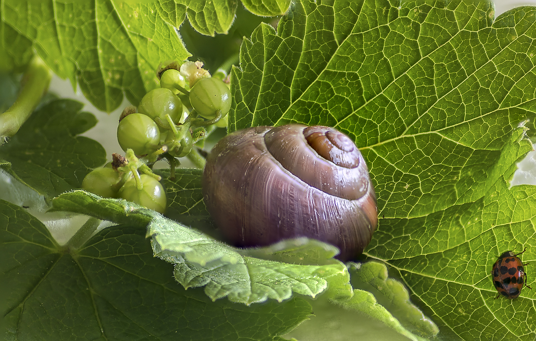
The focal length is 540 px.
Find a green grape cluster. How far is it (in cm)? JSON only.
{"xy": [162, 133], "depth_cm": 7.7}
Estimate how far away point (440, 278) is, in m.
0.08
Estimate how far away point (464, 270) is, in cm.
7.6
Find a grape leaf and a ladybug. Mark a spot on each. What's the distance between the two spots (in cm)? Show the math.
Grape leaf: pixel (213, 257), depth ~ 5.3 cm
Ladybug: pixel (509, 275), depth ~ 7.1 cm
Difference across the image ~ 3.8 cm
Depth difference = 7.1 - 5.3 = 1.8 cm
Distance = sqrt(difference across the image**2 + depth difference**2) = sqrt(3.8**2 + 1.8**2) = 4.2 cm
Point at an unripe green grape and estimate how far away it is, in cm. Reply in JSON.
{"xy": [146, 193], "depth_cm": 6.9}
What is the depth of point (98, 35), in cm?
8.7
